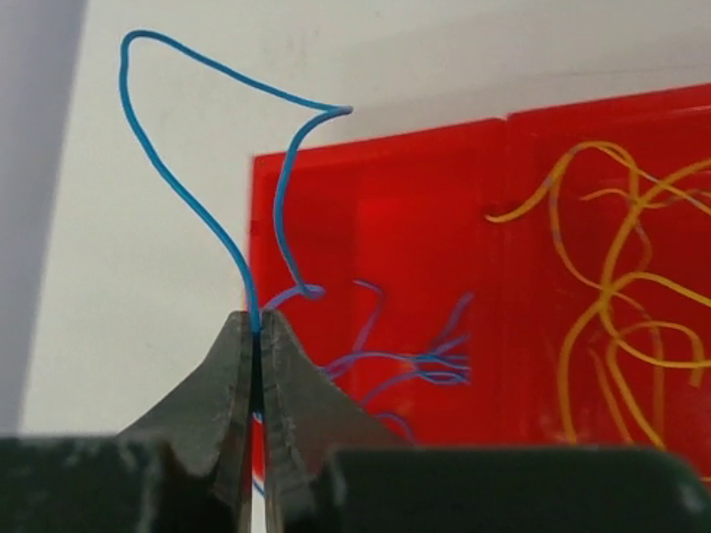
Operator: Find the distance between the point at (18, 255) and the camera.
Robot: Around 58.4 cm.
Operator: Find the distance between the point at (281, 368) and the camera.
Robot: Around 10.3 cm.
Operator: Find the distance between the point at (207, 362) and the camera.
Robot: Around 10.5 cm.
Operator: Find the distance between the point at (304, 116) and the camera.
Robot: Around 37.9 cm.
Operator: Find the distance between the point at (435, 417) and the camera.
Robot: Around 31.4 cm.
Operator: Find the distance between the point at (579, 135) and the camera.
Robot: Around 21.4 cm.
